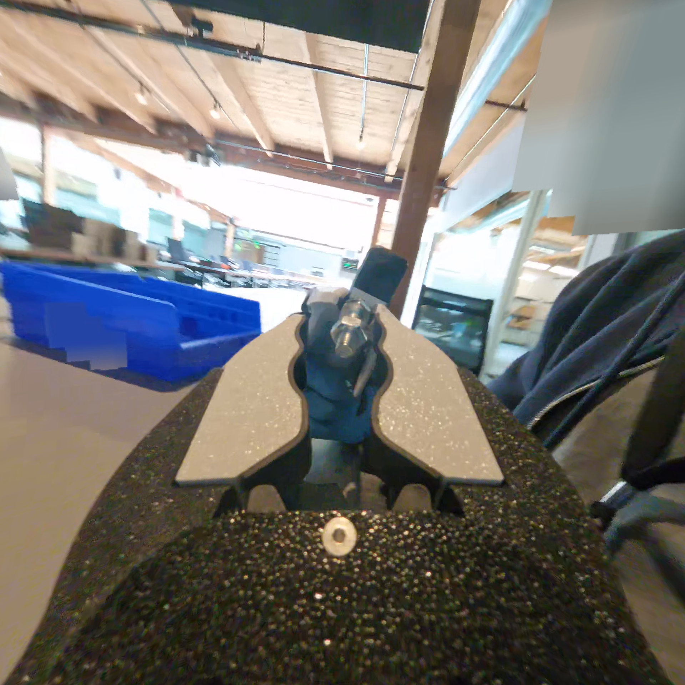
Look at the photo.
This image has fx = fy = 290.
What's farther from the viewpoint: the grey table near (74, 445) or the hex nut near (350, 329)? Answer: grey table
please estimate depth for the spot at pixel (676, 627)
Report lengths in m. Answer: 0.12
Give me the range from the camera to the spot at pixel (640, 524). Report lengths in m. Answer: 0.14
What's the spatial distance between the grey table near (74, 445) and the spot at pixel (124, 244) (m)? Answer: 2.94
What's the camera depth reading for the spot at pixel (249, 64) (m)? Answer: 3.71
What's the camera depth reading for the spot at pixel (124, 244) (m)? Answer: 2.47
Does the spot at pixel (509, 359) appear deeper in the image than the spot at pixel (67, 242)? Answer: yes
8.8 metres — is the spot at pixel (10, 34) closer than that to the camera? Answer: yes
